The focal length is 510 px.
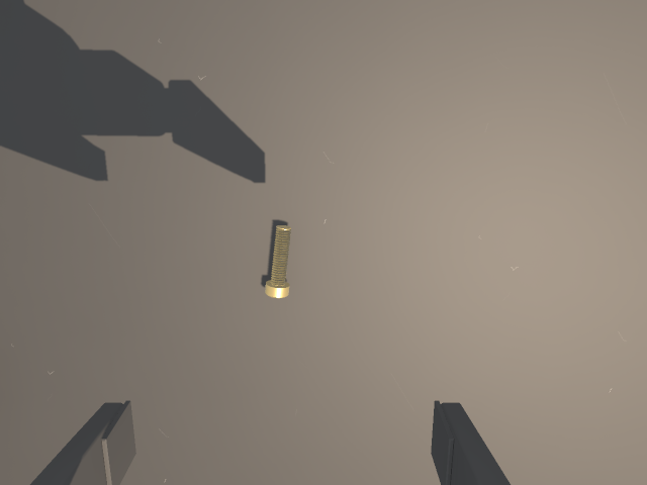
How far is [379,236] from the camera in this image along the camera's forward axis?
1.090 feet

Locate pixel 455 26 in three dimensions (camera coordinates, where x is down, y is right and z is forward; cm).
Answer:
(-12.6, 7.7, 29.9)

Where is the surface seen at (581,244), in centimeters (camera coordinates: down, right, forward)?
(0.1, 16.6, 33.0)

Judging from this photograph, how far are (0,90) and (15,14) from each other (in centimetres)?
4.6

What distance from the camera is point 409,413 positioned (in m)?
0.36

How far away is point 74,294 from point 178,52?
174mm

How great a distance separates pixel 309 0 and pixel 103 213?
0.18 m

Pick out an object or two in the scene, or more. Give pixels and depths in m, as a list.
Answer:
- bolt (279,264): 0.326 m

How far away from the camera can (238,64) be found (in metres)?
0.31

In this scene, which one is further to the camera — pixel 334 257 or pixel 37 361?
pixel 37 361

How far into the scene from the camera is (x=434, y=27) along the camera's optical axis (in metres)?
0.30

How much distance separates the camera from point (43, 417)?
0.37 metres

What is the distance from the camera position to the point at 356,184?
32.4cm

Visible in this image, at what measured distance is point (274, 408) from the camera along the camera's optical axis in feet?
1.20

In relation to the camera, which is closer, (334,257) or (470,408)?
(334,257)

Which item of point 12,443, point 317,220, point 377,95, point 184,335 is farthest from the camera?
point 12,443

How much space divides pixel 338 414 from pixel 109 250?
0.19 m

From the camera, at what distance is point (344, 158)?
32.0 centimetres
